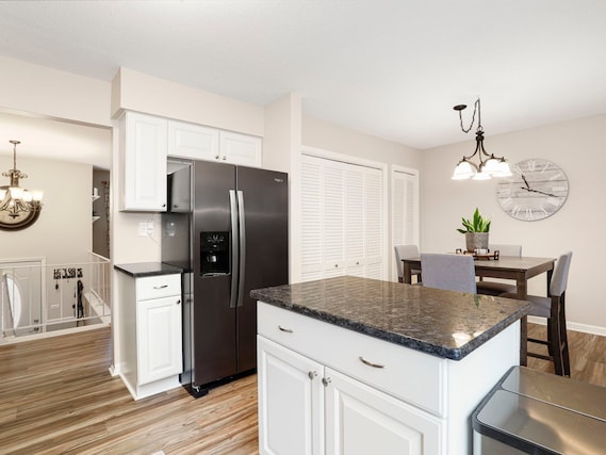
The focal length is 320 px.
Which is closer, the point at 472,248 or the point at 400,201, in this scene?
the point at 472,248

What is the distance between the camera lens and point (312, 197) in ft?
11.6

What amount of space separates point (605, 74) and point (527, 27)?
48.3 inches

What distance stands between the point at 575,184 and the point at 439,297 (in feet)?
11.2

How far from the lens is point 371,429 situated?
1.05 metres

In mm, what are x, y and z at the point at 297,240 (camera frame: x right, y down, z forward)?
(-50, 120, 3022)

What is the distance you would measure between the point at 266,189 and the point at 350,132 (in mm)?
1796

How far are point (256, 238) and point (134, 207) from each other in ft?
3.20

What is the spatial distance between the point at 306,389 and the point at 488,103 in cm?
324

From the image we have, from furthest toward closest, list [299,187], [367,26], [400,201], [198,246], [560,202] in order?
1. [400,201]
2. [560,202]
3. [299,187]
4. [198,246]
5. [367,26]

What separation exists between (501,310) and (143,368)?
7.51ft

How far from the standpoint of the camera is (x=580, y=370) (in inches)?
107

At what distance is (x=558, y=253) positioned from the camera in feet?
12.5

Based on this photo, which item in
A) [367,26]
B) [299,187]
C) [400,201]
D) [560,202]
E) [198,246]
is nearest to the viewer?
[367,26]

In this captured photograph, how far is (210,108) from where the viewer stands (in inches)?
117

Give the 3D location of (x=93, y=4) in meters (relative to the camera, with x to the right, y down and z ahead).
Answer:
(-1.15, -1.22, 1.78)

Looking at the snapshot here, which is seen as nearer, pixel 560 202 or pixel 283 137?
pixel 283 137

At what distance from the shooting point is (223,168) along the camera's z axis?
2505mm

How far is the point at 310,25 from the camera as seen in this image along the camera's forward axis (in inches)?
77.3

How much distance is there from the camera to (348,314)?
1174 millimetres

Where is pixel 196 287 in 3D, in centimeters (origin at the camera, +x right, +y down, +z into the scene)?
(-79, 44, 240)

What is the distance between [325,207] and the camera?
3677mm

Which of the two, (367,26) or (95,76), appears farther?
(95,76)
